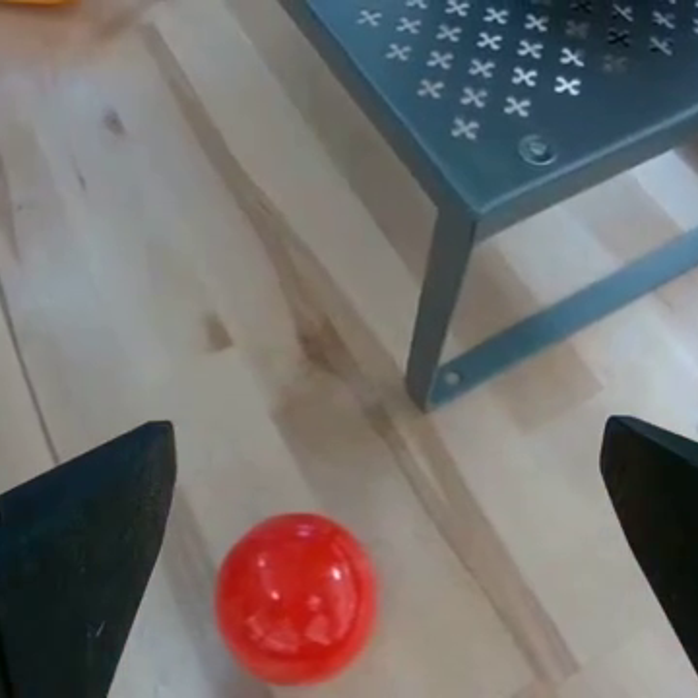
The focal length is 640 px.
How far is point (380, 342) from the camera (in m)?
0.281
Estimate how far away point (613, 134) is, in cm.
15.5
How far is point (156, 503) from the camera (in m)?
0.096
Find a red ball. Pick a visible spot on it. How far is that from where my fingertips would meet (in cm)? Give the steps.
Where the fingertips would meet: pixel (405, 453), depth ~ 10.9 cm
Red ball: pixel (295, 584), depth ~ 19.7 cm
Ahead = object depth - fingertip depth = 19.7 - 10.9 = 8.8 cm
Right of the fingertips ~ -2.6 cm
Down from the fingertips ~ 5.6 cm
Distance = sqrt(ahead**2 + right**2 + down**2) = sqrt(8.8**2 + (-2.6)**2 + 5.6**2) = 10.7 cm
